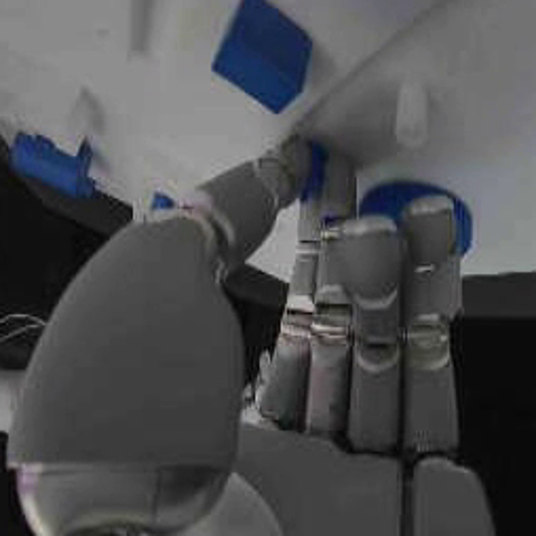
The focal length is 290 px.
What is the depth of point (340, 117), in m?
0.094
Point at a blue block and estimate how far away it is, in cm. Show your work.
Pixel: (264, 51)
Edge pixels: (228, 28), (303, 80)
Apparent span = √((303 - 228)² + (80 - 28)²) = 91 px
Real span ≈ 1.9 cm
Depth = focal length × real span / apparent span = 290 × 1.9 / 91 = 6.1 cm
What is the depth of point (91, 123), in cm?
15.0
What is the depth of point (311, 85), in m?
0.080
